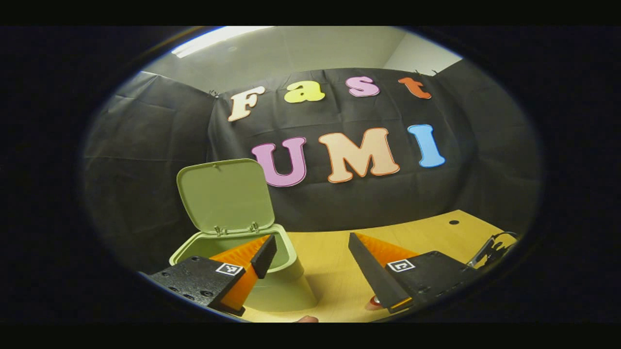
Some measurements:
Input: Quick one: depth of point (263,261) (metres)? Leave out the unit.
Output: 0.103
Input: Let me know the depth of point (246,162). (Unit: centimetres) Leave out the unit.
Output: 30.3
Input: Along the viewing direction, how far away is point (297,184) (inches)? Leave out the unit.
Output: 31.1
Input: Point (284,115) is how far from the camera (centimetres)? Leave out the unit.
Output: 77.8
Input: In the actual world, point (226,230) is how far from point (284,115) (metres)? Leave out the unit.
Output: 0.714
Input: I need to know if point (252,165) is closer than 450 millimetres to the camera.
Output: Yes.
